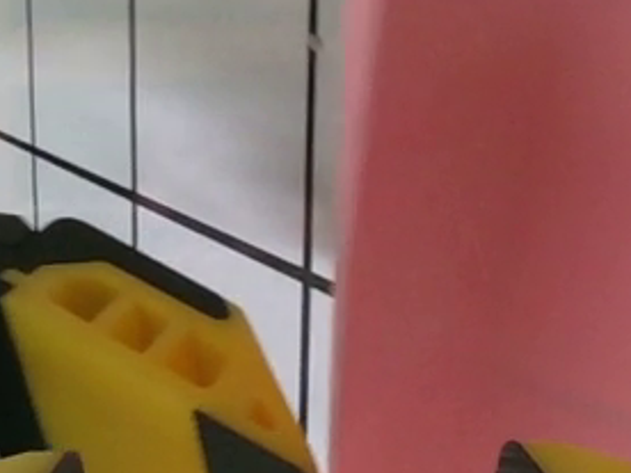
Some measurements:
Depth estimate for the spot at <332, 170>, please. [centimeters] 21.5 cm
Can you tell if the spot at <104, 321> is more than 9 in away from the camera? no
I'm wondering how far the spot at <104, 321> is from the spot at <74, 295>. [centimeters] 1.0 cm
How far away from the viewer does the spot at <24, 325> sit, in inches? 6.0 in
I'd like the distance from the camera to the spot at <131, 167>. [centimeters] 30.5 cm
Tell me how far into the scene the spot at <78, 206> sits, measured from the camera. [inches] 13.7 in
